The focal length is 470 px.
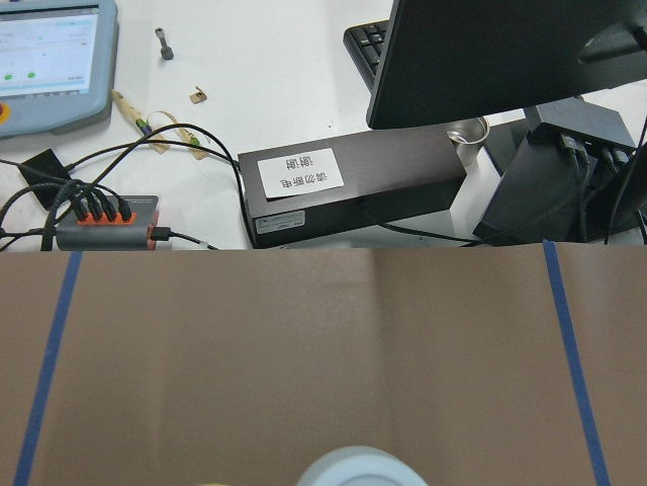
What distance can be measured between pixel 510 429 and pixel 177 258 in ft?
0.945

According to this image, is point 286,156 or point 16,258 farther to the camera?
point 286,156

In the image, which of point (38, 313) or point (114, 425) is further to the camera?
point (38, 313)

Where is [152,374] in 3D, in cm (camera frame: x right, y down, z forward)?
(-12.8, 9.8, 34.6)

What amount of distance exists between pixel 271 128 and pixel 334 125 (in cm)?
7.9

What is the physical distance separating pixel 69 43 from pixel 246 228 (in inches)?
13.97

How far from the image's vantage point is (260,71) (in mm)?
633

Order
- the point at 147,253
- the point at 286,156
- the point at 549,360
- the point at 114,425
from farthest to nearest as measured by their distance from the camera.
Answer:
1. the point at 286,156
2. the point at 147,253
3. the point at 549,360
4. the point at 114,425

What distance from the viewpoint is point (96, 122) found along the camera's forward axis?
22.79 inches

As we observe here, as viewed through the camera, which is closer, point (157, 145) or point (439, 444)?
point (439, 444)

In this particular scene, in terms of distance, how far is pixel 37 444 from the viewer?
12.68 inches

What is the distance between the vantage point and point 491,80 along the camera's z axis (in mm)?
388

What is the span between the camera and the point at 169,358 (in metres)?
0.352

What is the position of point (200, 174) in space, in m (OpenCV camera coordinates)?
(-0.146, -0.079, 0.552)

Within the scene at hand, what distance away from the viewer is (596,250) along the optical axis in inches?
15.82

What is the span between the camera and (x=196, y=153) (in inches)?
22.25

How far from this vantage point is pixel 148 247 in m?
0.481

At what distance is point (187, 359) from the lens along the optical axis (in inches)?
13.85

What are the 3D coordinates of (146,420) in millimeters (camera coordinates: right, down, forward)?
(-127, 127, 331)

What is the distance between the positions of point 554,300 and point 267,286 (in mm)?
235

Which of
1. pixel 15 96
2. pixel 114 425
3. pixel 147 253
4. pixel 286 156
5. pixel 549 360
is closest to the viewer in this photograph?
pixel 114 425

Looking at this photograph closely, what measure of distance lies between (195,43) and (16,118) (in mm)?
250

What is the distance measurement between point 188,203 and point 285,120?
164 millimetres
